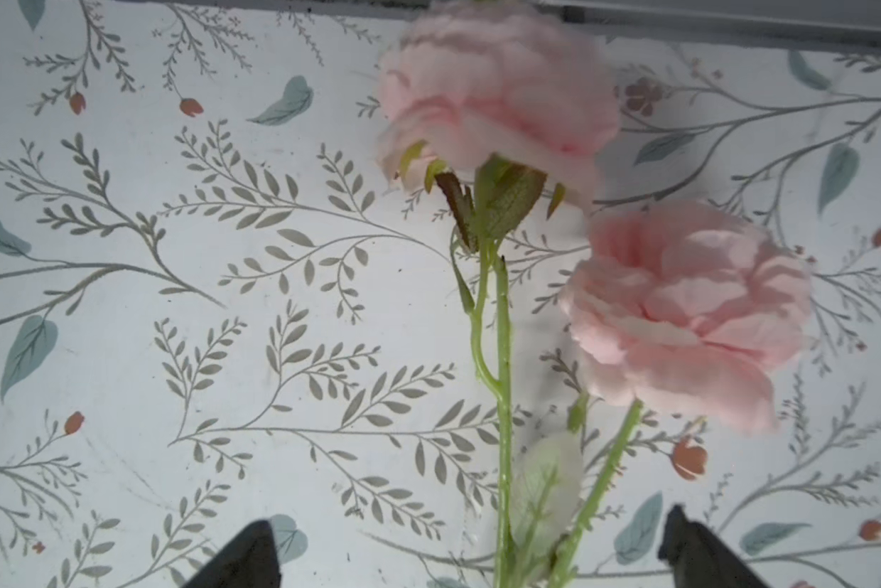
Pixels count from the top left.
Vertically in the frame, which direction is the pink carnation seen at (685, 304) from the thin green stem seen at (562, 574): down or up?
up
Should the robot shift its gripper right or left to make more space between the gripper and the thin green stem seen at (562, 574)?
left
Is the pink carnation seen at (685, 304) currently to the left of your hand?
no
